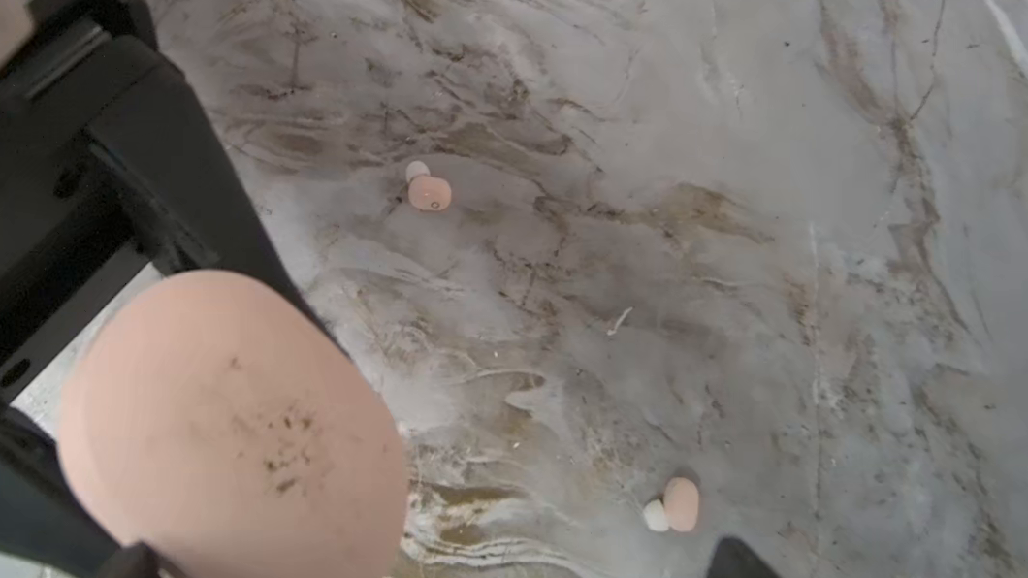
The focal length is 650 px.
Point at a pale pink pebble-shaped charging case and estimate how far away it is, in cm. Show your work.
Position in the image: (226, 435)
Opposite edges: (94, 339), (391, 561)
Apparent span = sqrt((391 - 94)**2 + (561 - 339)**2) = 371 px
Physical span ~ 6.0 cm
Depth = focal length * physical span / apparent span = 650 * 6.0 / 371 = 10.5 cm
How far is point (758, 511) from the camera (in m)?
0.310
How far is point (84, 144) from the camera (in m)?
0.123
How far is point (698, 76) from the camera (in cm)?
36.3
